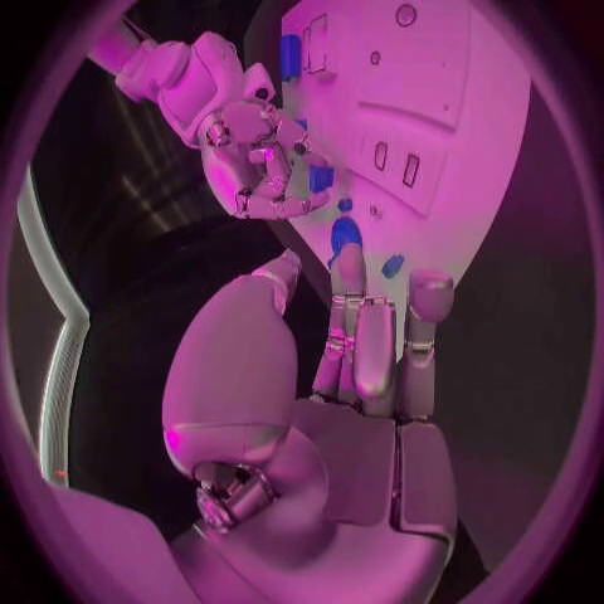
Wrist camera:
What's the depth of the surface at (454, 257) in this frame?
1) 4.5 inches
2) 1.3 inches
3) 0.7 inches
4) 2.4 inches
1

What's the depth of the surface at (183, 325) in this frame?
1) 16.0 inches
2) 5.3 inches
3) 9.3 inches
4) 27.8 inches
4

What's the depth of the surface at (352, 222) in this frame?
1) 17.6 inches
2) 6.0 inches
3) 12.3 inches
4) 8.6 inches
4

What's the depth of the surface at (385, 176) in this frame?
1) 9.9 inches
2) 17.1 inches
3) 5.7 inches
3

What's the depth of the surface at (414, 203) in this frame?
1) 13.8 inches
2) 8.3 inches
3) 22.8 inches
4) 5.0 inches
4

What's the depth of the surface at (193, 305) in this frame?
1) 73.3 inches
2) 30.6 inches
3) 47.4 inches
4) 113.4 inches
2

